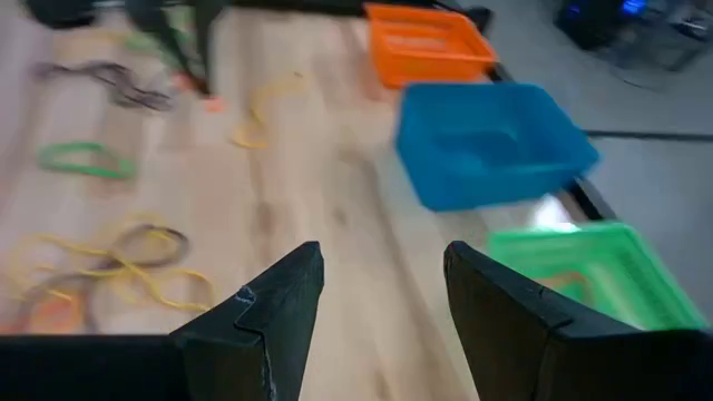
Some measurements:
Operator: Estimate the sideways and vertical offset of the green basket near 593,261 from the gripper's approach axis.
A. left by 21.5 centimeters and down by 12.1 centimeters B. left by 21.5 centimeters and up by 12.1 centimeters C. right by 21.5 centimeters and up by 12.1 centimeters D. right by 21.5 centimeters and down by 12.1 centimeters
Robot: D.
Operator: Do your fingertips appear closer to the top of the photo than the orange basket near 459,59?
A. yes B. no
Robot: B.
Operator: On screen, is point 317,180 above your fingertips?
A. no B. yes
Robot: B.
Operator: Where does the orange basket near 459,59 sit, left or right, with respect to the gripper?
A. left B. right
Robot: B.
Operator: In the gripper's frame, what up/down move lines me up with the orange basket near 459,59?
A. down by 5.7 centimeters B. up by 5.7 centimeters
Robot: B.
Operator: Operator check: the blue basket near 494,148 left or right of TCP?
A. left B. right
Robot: B.
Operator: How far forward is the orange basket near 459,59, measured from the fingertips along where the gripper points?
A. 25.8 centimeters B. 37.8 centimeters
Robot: B.
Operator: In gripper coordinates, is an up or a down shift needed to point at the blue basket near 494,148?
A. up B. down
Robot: B.
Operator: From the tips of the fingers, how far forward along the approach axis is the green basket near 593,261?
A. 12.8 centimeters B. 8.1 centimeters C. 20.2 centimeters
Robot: C.
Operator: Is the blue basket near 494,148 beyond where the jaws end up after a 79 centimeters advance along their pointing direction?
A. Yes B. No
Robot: B.
